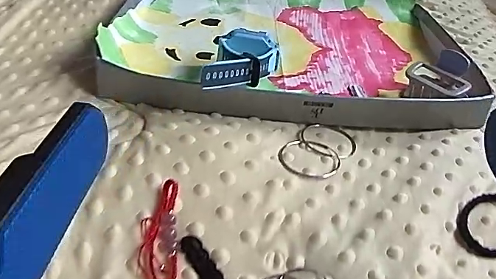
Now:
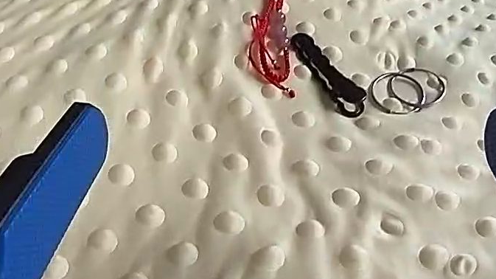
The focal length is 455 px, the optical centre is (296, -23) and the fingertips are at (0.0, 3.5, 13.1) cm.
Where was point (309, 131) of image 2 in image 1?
out of view
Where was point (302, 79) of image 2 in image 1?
out of view
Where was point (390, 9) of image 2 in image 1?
[287, 201]
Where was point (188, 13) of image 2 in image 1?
[85, 213]
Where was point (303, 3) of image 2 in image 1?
[196, 200]
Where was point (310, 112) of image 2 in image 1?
out of view
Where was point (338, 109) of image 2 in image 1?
out of view
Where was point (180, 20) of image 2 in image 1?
[77, 220]
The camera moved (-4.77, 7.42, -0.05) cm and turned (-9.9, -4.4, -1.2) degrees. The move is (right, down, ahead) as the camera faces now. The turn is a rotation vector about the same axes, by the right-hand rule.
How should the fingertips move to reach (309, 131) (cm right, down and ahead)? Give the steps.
In image 1: out of view, so can't triangulate
Estimated depth ≈ 20.0 cm
Right of the camera ≈ 0.6 cm
Down from the camera ≈ 7.0 cm
Offset = (right, down, depth) - fingertips = (0.6, 7.0, 20.0) - (0.0, 3.5, 13.1) = (0.6, 3.5, 6.9) cm
Between the fingers? no
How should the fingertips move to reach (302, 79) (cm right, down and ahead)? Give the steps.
In image 1: out of view, so can't triangulate
Estimated depth ≈ 22.9 cm
Right of the camera = (x - centre x) * depth / focal length = (302 - 296) * 22.9 / 455 = 0.3 cm
Down from the camera = (y - centre y) * depth / focal length = (79 - (-23)) * 22.9 / 455 = 5.1 cm
Offset = (right, down, depth) - fingertips = (0.3, 5.1, 22.9) - (0.0, 3.5, 13.1) = (0.3, 1.6, 9.8) cm
Between the fingers? no
